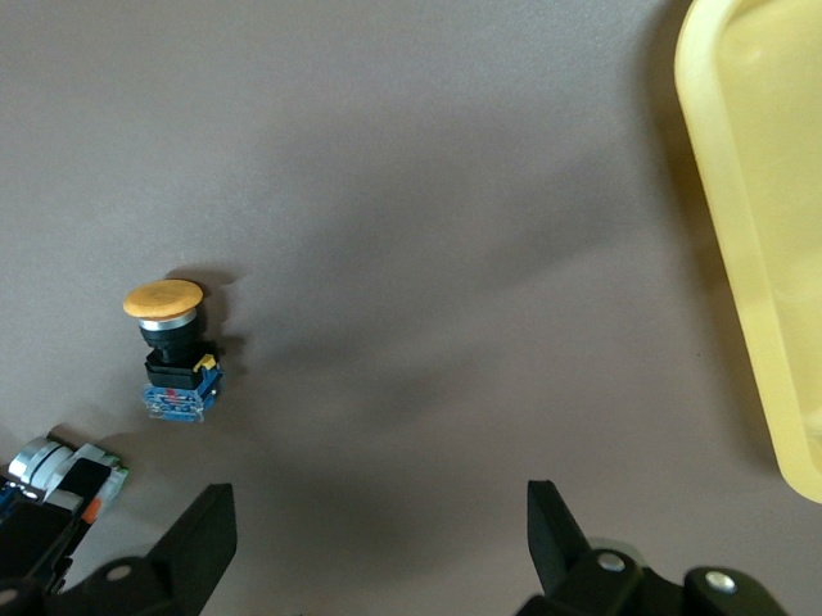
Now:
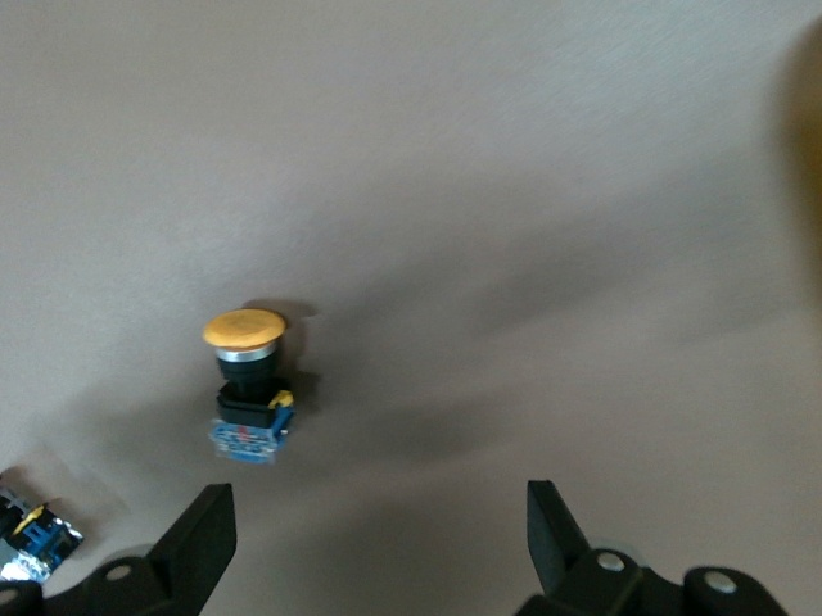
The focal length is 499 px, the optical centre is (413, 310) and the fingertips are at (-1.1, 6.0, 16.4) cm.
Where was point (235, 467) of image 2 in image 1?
[168, 426]
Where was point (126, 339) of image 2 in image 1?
[55, 311]
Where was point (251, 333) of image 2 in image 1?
[167, 303]
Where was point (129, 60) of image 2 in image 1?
[20, 35]
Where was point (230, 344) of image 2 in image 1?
[148, 314]
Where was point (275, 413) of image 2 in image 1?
[200, 375]
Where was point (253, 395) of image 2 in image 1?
[178, 360]
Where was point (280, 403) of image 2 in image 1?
[204, 366]
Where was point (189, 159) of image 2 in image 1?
[96, 136]
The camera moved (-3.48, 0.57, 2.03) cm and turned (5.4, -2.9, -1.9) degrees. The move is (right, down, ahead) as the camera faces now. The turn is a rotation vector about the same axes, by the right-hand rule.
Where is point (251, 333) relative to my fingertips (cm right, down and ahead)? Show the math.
Same point in image 1: (167, 303)
Lens distortion: small
With the camera's turn undone = (167, 303) rotated by (-5.4, 2.9, 1.9) degrees = (197, 342)
Shift in x = 197 − 251 = -54 px
Pixels from centre = 197 − 413 = -216 px
Depth = (focal length × move right − pixels from centre × move ahead) / shift = (499 × (-3.48) − (-216) × 2.03) / (-54) = (-1736.52 − (-438.48)) / (-54) = -1298.04 / (-54) = 24.0 cm
Right of the camera = (x − centre x) × depth / focal length = (251 − 413) × 24.0 / 499 = -7.8 cm
Down from the camera = (y − centre y) × depth / focal length = (333 − 310) × 24.0 / 499 = 1.1 cm
From the fingertips = (right, down, depth) − fingertips = (-7.8, 1.1, 24.0) − (-1.1, 6.0, 16.4) = (-6.7, -4.9, 7.6) cm
Between the fingers? no
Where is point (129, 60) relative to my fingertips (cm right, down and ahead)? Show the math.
Same point in image 1: (20, 35)
Lens distortion: small
With the camera's turn undone = (20, 35) rotated by (-5.4, 2.9, 1.9) degrees = (83, 91)
Shift in x = 83 − 129 = -46 px
Pixels from centre = 83 − 413 = -330 px
Depth = (focal length × move right − pixels from centre × move ahead) / shift = (499 × (-3.48) − (-330) × 2.03) / (-46) = (-1736.52 − (-669.9)) / (-46) = -1066.62 / (-46) = 23.2 cm
Right of the camera ≈ -13.4 cm
Down from the camera ≈ -11.7 cm
From the fingertips = (right, down, depth) − fingertips = (-13.4, -11.7, 23.2) − (-1.1, 6.0, 16.4) = (-12.3, -17.7, 6.8) cm
Between the fingers? no
